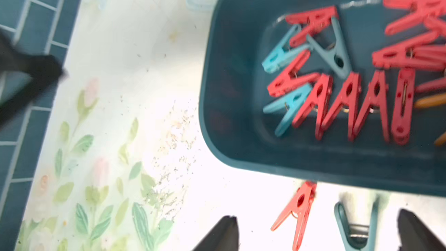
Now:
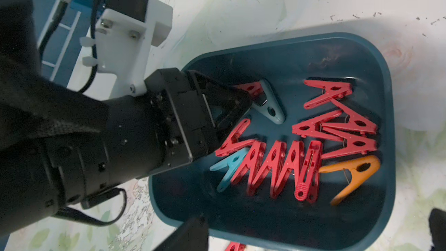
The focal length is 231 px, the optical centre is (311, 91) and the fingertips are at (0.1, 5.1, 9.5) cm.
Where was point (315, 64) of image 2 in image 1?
out of view
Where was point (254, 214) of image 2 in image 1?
[327, 157]
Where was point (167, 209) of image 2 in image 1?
[221, 145]
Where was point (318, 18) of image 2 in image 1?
out of view
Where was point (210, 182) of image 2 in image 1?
[264, 126]
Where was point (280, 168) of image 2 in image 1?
[359, 104]
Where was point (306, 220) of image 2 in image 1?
[399, 161]
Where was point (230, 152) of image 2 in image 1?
[288, 90]
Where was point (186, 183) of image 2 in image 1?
[239, 121]
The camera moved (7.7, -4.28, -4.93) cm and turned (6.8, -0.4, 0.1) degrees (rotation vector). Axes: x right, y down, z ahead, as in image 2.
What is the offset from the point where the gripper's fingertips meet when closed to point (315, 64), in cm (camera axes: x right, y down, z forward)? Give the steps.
Match in image 1: out of view, so can't triangulate
Estimated depth: about 25.4 cm
Right of the camera: about 0.4 cm
Down from the camera: about -2.7 cm
Offset = (right, down, depth) - fingertips = (0.4, -2.7, 25.4) - (0.1, 5.1, 9.5) = (0.3, -7.8, 15.9) cm
Between the fingers? no
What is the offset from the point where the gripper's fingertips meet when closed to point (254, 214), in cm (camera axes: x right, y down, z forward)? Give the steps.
Match in image 1: (327, 157)
Lens distortion: small
Corrected for the turn = (327, 157) rotated by (-6.8, 0.4, -0.1) degrees = (329, 188)
Parallax in x = 329 - 254 = 75 px
Pixels from centre = 329 - 311 = 18 px
Depth = (focal length * move right - pixels from centre * move ahead) / parallax = (231 * 7.7 - 18 * (-4.93)) / 75 = (1778.7 - (-88.74)) / 75 = 1867.44 / 75 = 24.9 cm
Right of the camera: about -6.2 cm
Down from the camera: about 12.4 cm
Offset = (right, down, depth) - fingertips = (-6.2, 12.4, 24.9) - (0.1, 5.1, 9.5) = (-6.3, 7.3, 15.4) cm
Between the fingers? no
